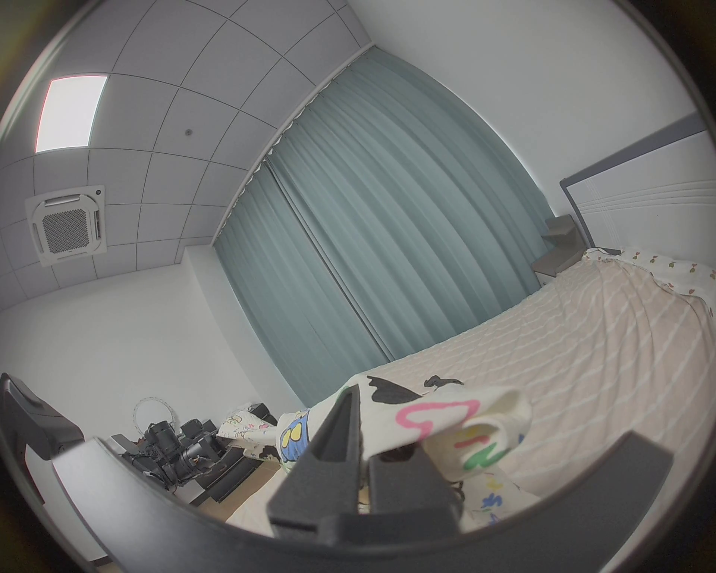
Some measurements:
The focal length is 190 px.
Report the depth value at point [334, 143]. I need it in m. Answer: Estimated at 1.479 meters.
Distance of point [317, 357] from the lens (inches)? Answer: 80.4 inches or so.
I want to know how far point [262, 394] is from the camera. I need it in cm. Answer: Point [262, 394] sits about 208.5 centimeters away.
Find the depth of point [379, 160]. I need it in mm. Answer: Somewhere near 1365 millimeters.
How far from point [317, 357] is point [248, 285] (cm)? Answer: Somewhere around 130.8 centimeters.
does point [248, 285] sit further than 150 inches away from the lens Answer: Nope
